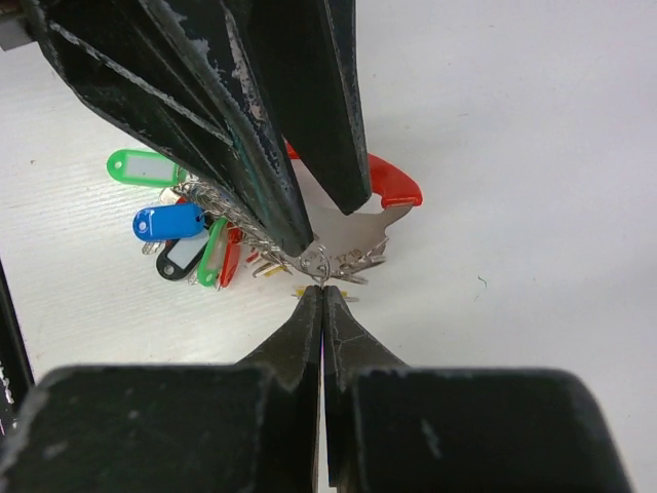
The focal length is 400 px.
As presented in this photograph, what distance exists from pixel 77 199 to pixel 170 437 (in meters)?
0.273

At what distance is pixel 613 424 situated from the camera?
299 millimetres

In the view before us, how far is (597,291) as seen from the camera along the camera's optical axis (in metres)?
0.301

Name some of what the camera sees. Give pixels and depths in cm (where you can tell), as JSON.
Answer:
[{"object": "keyring", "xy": [327, 269]}, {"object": "tagged keys", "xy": [169, 221], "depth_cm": 25.0}]

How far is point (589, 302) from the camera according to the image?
30.0cm

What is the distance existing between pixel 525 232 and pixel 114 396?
30.9cm

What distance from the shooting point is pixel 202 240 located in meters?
0.262

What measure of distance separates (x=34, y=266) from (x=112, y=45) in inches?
8.52

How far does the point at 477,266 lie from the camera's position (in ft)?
0.949

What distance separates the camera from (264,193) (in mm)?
97

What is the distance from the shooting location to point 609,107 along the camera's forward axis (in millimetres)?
307

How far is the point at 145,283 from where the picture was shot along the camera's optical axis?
0.259 m

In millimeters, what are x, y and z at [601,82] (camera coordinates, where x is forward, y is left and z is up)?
(307, -211, 128)

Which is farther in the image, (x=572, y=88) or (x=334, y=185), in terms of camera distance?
(x=572, y=88)

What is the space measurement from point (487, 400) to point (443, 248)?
26.3 cm

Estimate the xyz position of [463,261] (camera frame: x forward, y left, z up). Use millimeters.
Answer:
(288, -97, -10)

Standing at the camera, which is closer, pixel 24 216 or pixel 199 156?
pixel 199 156

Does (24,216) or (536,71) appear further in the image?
(536,71)
